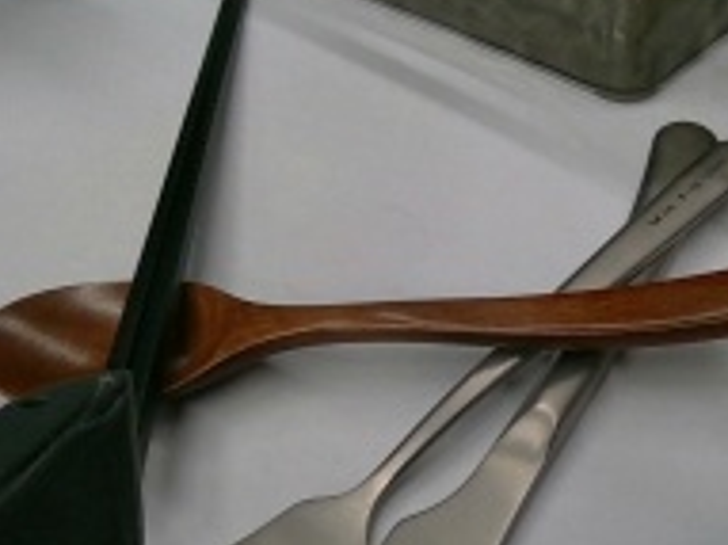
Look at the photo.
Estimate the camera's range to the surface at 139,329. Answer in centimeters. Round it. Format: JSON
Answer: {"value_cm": 19}
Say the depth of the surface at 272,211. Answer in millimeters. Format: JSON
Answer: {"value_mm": 240}
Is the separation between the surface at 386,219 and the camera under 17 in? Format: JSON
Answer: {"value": true}
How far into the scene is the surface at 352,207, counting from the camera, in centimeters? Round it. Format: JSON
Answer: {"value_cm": 23}
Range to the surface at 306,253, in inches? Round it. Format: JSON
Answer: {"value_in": 9}
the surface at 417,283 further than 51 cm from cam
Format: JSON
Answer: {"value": false}
